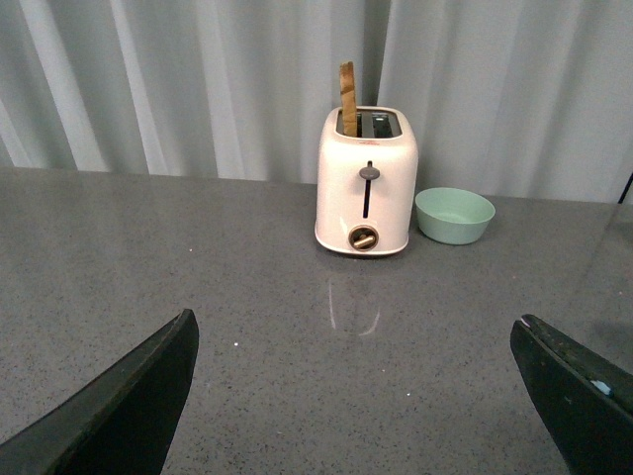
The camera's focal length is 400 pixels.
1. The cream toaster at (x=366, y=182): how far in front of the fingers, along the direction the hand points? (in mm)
377 millimeters
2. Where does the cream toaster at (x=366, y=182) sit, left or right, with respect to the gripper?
Right
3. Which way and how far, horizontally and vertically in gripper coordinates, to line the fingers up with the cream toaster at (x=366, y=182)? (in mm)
Right by 53 millimeters, down by 108 millimeters
